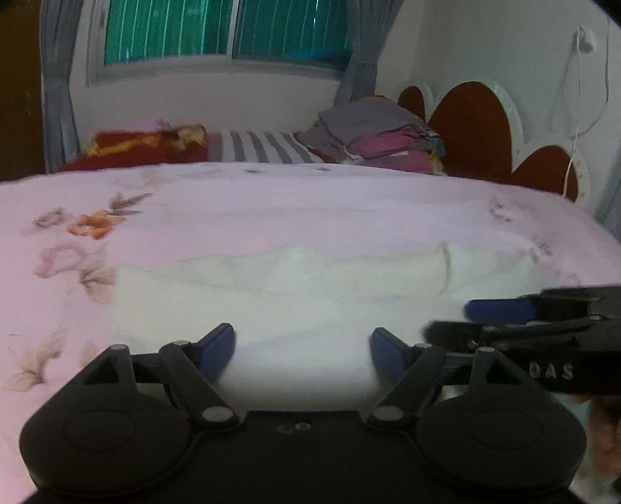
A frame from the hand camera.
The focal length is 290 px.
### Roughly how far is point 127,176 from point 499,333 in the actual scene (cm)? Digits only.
37.5

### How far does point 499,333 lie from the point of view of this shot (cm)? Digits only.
11.7

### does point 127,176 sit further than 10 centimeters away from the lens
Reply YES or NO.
YES

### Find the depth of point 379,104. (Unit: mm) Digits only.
1343

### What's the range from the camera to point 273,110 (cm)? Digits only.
151.7

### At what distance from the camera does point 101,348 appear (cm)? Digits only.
12.2

